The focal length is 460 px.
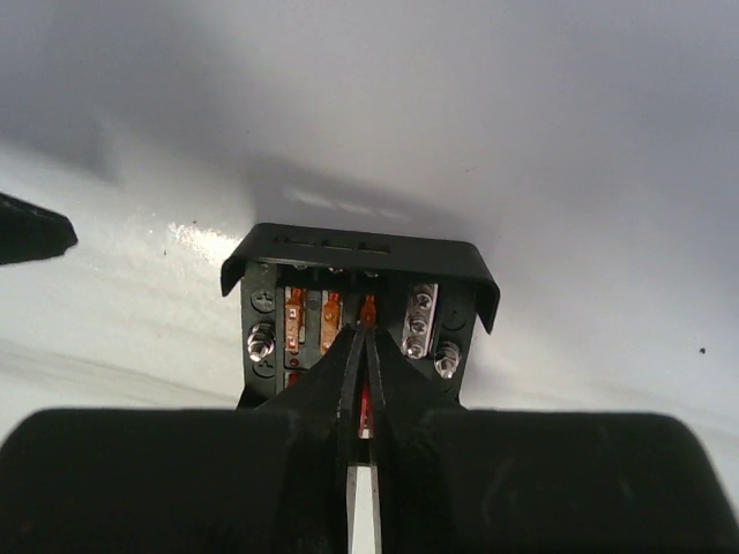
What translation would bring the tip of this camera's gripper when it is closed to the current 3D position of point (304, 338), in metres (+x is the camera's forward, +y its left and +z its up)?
(0.007, 0.018, -0.002)

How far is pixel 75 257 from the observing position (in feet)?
0.58

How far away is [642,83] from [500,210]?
5.8 cm

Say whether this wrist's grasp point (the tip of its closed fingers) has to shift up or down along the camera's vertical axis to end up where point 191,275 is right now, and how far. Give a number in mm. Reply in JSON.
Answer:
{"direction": "up", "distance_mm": 20}

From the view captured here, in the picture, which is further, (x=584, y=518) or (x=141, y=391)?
(x=141, y=391)

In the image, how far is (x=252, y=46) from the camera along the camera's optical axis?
14.2 centimetres

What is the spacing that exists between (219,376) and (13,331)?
3.49 inches

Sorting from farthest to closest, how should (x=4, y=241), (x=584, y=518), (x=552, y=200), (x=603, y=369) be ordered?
(x=603, y=369) > (x=552, y=200) > (x=4, y=241) > (x=584, y=518)

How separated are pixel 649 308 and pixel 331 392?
5.66 inches

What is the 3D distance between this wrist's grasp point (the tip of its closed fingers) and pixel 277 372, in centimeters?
3.4

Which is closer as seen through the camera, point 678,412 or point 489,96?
point 489,96

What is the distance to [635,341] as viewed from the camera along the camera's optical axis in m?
0.18

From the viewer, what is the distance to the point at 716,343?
0.18 meters

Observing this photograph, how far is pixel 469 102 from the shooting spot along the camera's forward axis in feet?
0.48

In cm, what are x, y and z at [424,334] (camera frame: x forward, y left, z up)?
(15.2, -1.7, -1.8)

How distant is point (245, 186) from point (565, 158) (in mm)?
111

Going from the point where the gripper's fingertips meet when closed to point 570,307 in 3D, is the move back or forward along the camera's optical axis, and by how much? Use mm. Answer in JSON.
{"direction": "forward", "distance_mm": 30}

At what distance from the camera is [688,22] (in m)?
0.14

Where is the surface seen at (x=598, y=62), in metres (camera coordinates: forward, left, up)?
(0.140, -0.071, 0.068)

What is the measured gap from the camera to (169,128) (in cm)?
15.3

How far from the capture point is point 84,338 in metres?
0.19

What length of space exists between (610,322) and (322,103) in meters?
0.14

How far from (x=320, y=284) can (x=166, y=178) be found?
7.0 centimetres

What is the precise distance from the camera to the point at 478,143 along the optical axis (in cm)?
15.3

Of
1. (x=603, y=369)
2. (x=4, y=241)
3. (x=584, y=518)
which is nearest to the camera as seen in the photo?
(x=584, y=518)

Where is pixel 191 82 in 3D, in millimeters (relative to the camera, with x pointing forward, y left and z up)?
(147, 59, 64)

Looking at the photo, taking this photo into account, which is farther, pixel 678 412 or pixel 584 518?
pixel 678 412
